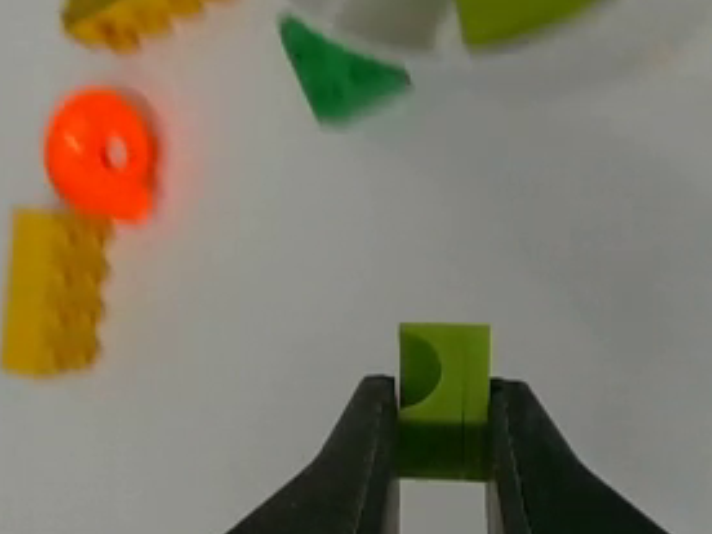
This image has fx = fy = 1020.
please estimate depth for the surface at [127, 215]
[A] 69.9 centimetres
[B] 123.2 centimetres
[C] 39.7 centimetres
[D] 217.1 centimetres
C
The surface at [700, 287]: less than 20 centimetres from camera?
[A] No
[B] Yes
A
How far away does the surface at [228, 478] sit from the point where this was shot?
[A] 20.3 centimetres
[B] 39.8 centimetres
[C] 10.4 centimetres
B
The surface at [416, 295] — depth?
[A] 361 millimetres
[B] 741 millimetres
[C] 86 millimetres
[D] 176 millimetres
A
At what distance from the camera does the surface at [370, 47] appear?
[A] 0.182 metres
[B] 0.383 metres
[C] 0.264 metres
C
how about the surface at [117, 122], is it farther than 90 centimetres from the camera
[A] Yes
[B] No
B
